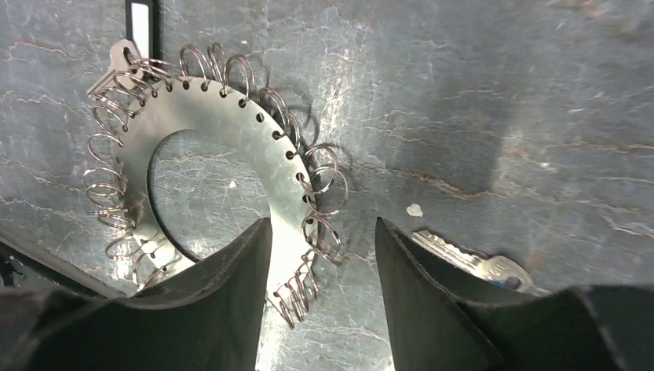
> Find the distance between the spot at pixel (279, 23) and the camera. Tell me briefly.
Depth: 15.3 cm.
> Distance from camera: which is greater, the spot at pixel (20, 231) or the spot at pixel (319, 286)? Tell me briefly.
Farther: the spot at pixel (20, 231)
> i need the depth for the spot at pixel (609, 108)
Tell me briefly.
Approximately 12.0 cm.
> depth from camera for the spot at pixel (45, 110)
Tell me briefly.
22.3 cm or so.
